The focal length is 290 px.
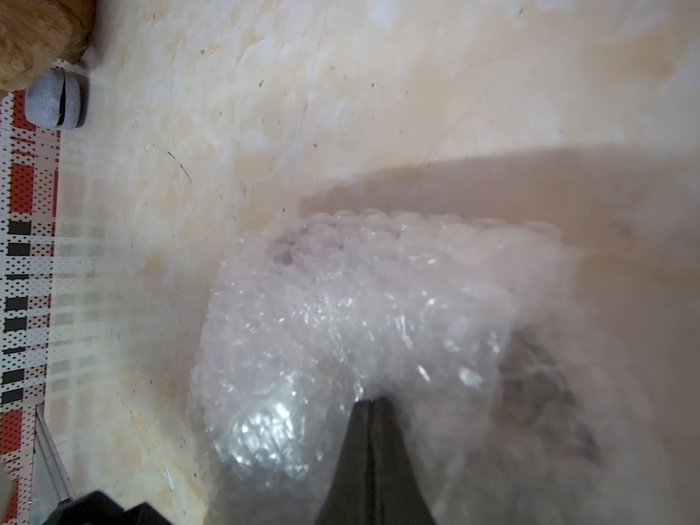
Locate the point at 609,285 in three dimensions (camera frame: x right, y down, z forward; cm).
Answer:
(6.9, 0.6, 7.4)

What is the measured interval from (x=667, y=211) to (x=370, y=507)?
0.095 m

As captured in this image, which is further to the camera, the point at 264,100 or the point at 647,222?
the point at 264,100

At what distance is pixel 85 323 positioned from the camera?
1.195 ft

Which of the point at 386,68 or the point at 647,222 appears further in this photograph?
the point at 386,68

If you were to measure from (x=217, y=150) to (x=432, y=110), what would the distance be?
148mm

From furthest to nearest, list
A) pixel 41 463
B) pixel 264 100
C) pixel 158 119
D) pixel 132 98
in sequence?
pixel 41 463
pixel 132 98
pixel 158 119
pixel 264 100

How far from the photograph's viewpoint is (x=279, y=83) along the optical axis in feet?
0.518

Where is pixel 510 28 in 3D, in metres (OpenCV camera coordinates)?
(0.051, -0.069, 0.089)

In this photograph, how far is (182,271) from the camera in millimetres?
220

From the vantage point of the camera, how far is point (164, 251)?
0.240 metres

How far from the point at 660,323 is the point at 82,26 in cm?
54.0

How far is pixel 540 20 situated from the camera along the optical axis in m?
0.084

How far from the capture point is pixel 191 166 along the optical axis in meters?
0.215

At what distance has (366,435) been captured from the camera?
7.8 cm

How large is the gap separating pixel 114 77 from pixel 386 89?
1.140 feet

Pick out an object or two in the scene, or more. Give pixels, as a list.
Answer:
- bubble wrap (357,309)

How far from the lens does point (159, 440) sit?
238mm
